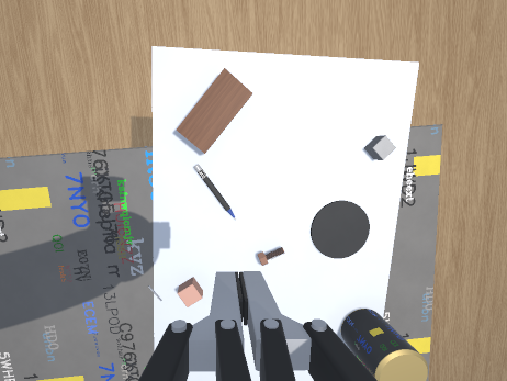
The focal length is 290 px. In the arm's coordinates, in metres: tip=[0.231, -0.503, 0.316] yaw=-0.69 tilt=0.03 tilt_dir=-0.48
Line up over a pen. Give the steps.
Pen: pixel (214, 190)
Going straight down, the gripper lands at: (219, 194)
Error right in the picture: about -0.007 m
Error up in the picture: about 0.006 m
Picture right, in the arm's axes = (cos(yaw), sin(yaw)) = (cos(-0.69), sin(-0.69)) = (0.771, -0.637)
Picture up, in the arm's axes = (-sin(yaw), cos(yaw)) = (0.637, 0.771)
Move = error right * picture right + error up * picture up = -0.007 * (0.771, -0.637) + 0.006 * (0.637, 0.771) = (-0.002, 0.009) m
Target = tip + move = (0.231, -0.503) + (-0.002, 0.009) = (0.229, -0.494) m
Length of the move = sqrt((-0.002)^2 + 0.009^2) = 0.009 m
Lined up before the move (within 0.02 m)? 0.009 < 0.02, so yes
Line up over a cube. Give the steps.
Cube: pixel (380, 147)
Going straight down, the gripper lands at: (219, 194)
Error right in the picture: about 0.231 m
Error up in the picture: about 0.070 m
Picture right, in the arm's axes = (cos(yaw), sin(yaw)) = (cos(-0.69), sin(-0.69)) = (0.771, -0.637)
Picture up, in the arm's axes = (-sin(yaw), cos(yaw)) = (0.637, 0.771)
Move = error right * picture right + error up * picture up = 0.231 * (0.771, -0.637) + 0.070 * (0.637, 0.771) = (0.223, -0.093) m
Target = tip + move = (0.231, -0.503) + (0.223, -0.093) = (0.454, -0.596) m
Length of the move = sqrt(0.223^2 + (-0.093)^2) = 0.242 m
Lined up before the move (within 0.02 m)? 0.242 >= 0.02, so no
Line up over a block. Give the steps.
Block: pixel (214, 111)
Going straight down, the gripper lands at: (219, 194)
Error right in the picture: about -0.008 m
Error up in the picture: about 0.115 m
Picture right, in the arm's axes = (cos(yaw), sin(yaw)) = (cos(-0.69), sin(-0.69)) = (0.771, -0.637)
Picture up, in the arm's axes = (-sin(yaw), cos(yaw)) = (0.637, 0.771)
Move = error right * picture right + error up * picture up = -0.008 * (0.771, -0.637) + 0.115 * (0.637, 0.771) = (0.067, 0.094) m
Target = tip + move = (0.231, -0.503) + (0.067, 0.094) = (0.298, -0.409) m
Length of the move = sqrt(0.067^2 + 0.094^2) = 0.115 m
Lined up before the move (within 0.02 m)? 0.115 >= 0.02, so no
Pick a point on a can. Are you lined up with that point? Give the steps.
Can: pixel (384, 353)
Going straight down, the gripper lands at: (219, 194)
Error right in the picture: about 0.221 m
Error up in the picture: about -0.203 m
Picture right, in the arm's axes = (cos(yaw), sin(yaw)) = (cos(-0.69), sin(-0.69)) = (0.771, -0.637)
Picture up, in the arm's axes = (-sin(yaw), cos(yaw)) = (0.637, 0.771)
Move = error right * picture right + error up * picture up = 0.221 * (0.771, -0.637) + (-0.203) * (0.637, 0.771) = (0.041, -0.297) m
Target = tip + move = (0.231, -0.503) + (0.041, -0.297) = (0.272, -0.800) m
Length of the move = sqrt(0.041^2 + (-0.297)^2) = 0.300 m
Lined up (within 0.02 m)? 0.300 >= 0.02, so no
